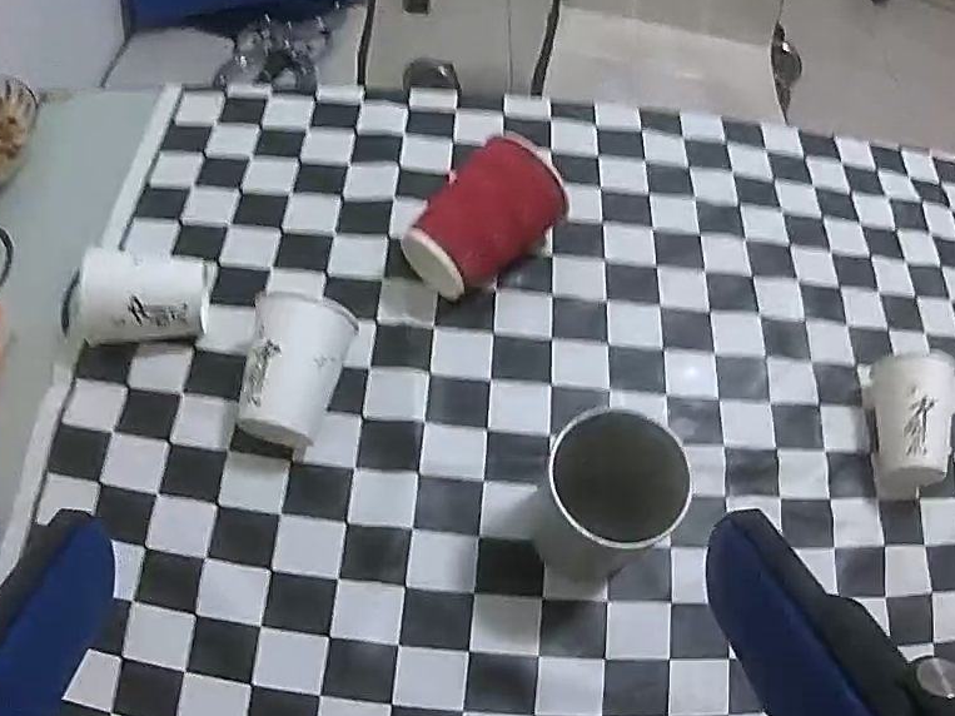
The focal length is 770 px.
Query: Suppose the red paper cup seen at 496,210 and the white paper cup seen at 301,346 trade spots. Would the red paper cup seen at 496,210 then be the one farther left in the image?
[A] yes
[B] no
Result: A
Query: Which half of the photo, left or right, would you crop off to get rid of the white paper cup seen at 301,346?
[A] right
[B] left
Result: B
